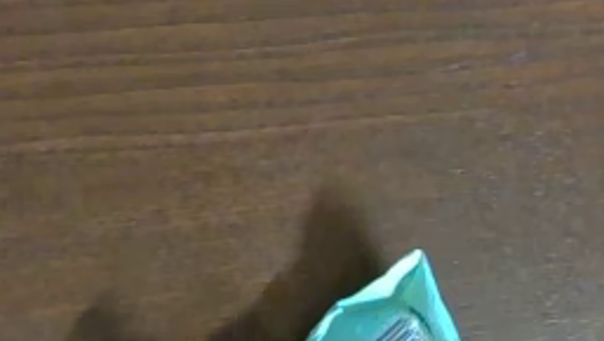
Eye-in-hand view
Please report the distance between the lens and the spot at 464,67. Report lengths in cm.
Looks like 24.2 centimetres.

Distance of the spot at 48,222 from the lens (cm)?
The camera is 22.7 centimetres from the spot at 48,222.

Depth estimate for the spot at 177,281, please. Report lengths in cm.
It's 23.3 centimetres away.

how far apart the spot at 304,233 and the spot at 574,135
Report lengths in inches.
My estimate is 3.7 inches.

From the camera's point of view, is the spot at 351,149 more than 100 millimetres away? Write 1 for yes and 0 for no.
1

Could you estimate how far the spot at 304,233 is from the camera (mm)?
237 millimetres.

